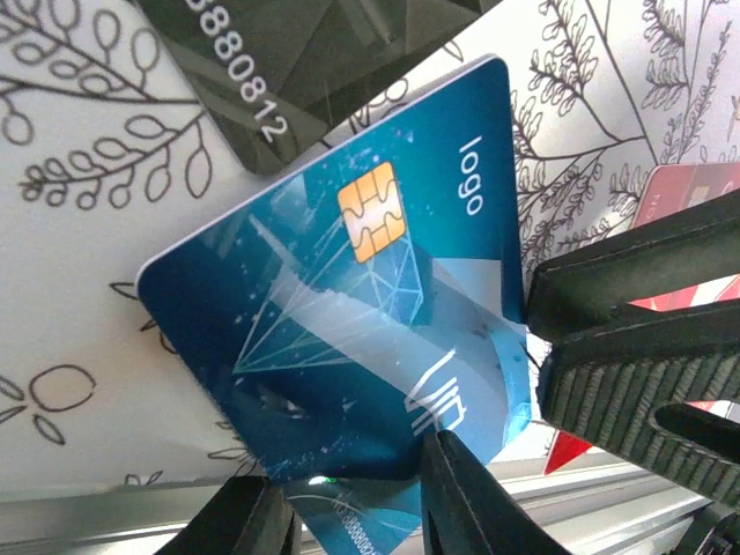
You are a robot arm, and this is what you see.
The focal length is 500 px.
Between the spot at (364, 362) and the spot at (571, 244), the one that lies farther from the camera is the spot at (571, 244).
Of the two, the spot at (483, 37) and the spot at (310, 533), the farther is the spot at (310, 533).
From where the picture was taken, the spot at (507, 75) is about 0.067 meters away.
